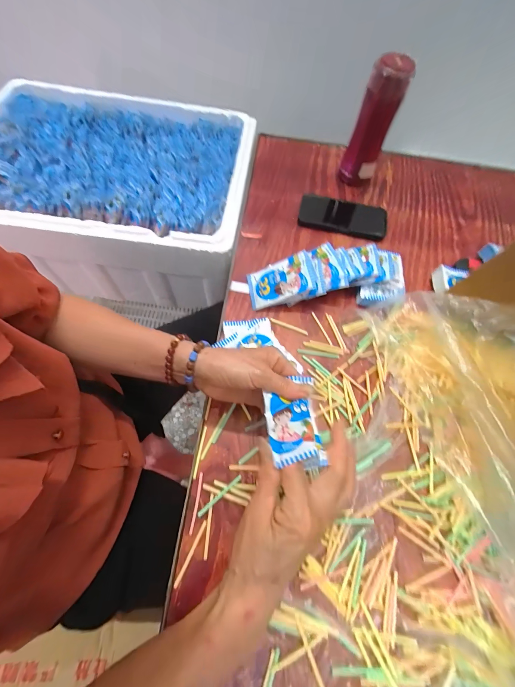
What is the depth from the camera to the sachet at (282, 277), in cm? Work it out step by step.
Edges: (250, 298), (315, 270)
Actual size parallel to the image plane ≈ 11.2 cm
Size in the image = sqrt((315 - 250)^2 + (298 - 270)^2) = 71 px
Focal length ≈ 270 px
Distance from the camera = focal length * actual size / size in the image = 270 * 11.2 / 71 = 42.6 cm
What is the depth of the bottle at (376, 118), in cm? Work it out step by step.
Edges: (400, 53), (346, 183)
Actual size parallel to the image plane ≈ 26.8 cm
Size in the image = sqrt((400 - 346)^2 + (183 - 53)^2) = 141 px
Distance from the camera = focal length * actual size / size in the image = 270 * 26.8 / 141 = 51.3 cm
